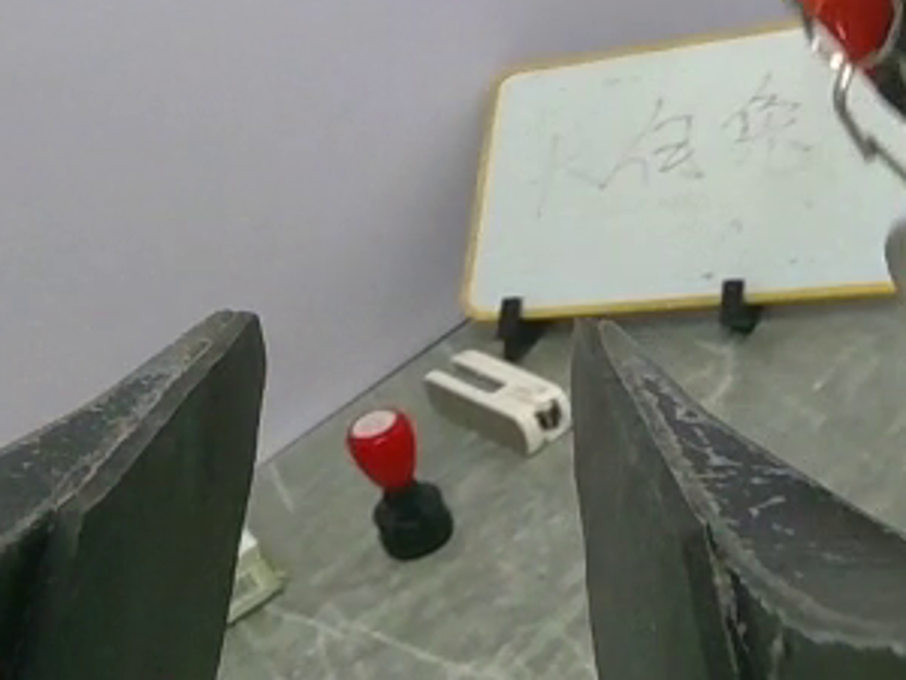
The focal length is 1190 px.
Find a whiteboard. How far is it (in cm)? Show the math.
Pixel: (650, 173)
Opposite edges: (479, 186), (861, 158)
Size in pixels = √((861 − 479)² + (186 − 158)²) = 383 px
Actual size ≈ 26.0 cm
Distance = focal length × actual size / size in pixels = 1190 × 26.0 / 383 = 80.8 cm
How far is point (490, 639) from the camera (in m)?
0.551
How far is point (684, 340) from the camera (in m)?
0.741
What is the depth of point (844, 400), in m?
0.636
